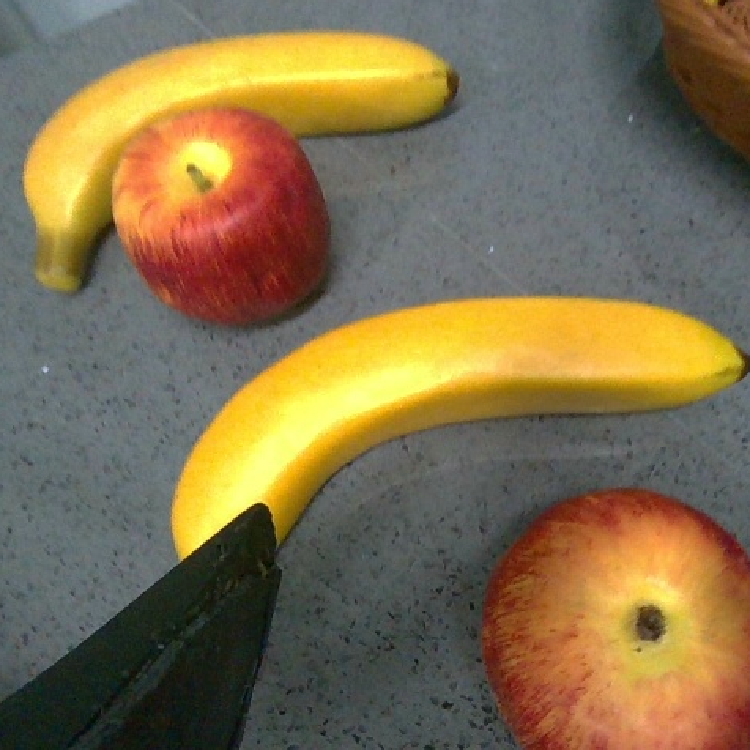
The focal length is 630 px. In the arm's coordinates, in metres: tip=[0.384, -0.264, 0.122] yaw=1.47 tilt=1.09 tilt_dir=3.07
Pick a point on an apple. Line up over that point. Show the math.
Apple: pixel (632, 635)
Where the gripper would land: (514, 584)
Gap right in the image ≈ 0.024 m
Gap up in the image ≈ -0.011 m
Image right, in the arm's axes = (cos(yaw), sin(yaw)) = (cos(1.47), sin(1.47)) = (0.101, 0.995)
Image up, in the arm's axes = (-sin(yaw), cos(yaw)) = (-0.995, 0.101)
Move = gap right × image right + gap up × image up = 0.024 × (0.101, 0.995) + (-0.011) × (-0.995, 0.101) = (0.013, 0.023) m
Target = tip + move = (0.384, -0.264) + (0.013, 0.023) = (0.397, -0.241) m
Distance to move = √(0.013² + 0.023²) = 0.026 m
Lined up to begin with (within 0.02 m)? 0.026 ≥ 0.02, so no
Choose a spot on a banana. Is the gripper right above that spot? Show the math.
Banana: pixel (391, 375)
Where the gripper would land: (514, 584)
Gap right in the image ≈ -0.035 m
Gap up in the image ≈ 0.067 m
Image right, in the arm's axes = (cos(yaw), sin(yaw)) = (cos(1.47), sin(1.47)) = (0.101, 0.995)
Image up, in the arm's axes = (-sin(yaw), cos(yaw)) = (-0.995, 0.101)
Move = gap right × image right + gap up × image up = -0.035 × (0.101, 0.995) + 0.067 × (-0.995, 0.101) = (-0.070, -0.028) m
Target = tip + move = (0.384, -0.264) + (-0.070, -0.028) = (0.314, -0.292) m
Distance to move = √((-0.070)² + (-0.028)²) = 0.075 m
Lined up (within 0.02 m)? 0.075 ≥ 0.02, so no
